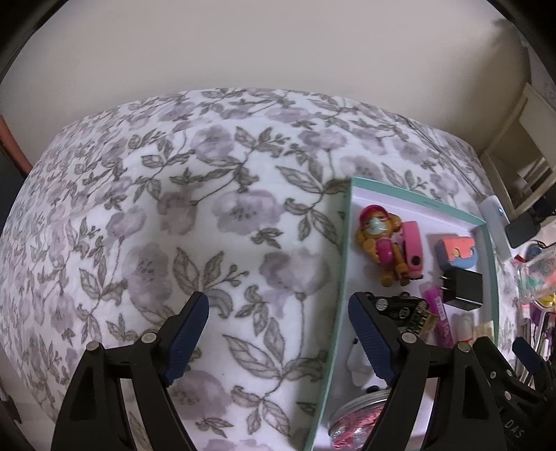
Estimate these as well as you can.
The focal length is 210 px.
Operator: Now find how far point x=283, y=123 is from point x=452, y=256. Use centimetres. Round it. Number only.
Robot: 29
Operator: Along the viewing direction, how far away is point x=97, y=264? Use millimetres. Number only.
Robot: 193
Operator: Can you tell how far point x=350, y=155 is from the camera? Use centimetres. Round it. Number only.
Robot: 27
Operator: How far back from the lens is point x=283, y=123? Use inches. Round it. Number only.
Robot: 11
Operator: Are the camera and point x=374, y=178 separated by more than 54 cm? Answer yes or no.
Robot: No
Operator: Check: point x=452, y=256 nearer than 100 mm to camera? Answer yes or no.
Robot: No
